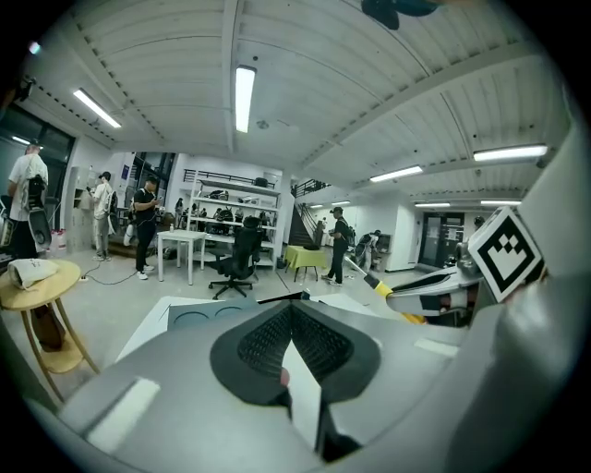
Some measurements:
Is the spot at pixel (288, 188) farther from the camera than the spot at pixel (269, 120)? Yes or no? Yes.
Is the spot at pixel (250, 206) less than 20ft from the camera? Yes or no? Yes.
Please report the distance between the lens and the spot at pixel (401, 191). Measure in feet. Just the number. 13.3
does the spot at pixel (167, 270) exceed 3.8ft in distance from the camera
Yes or no? Yes.
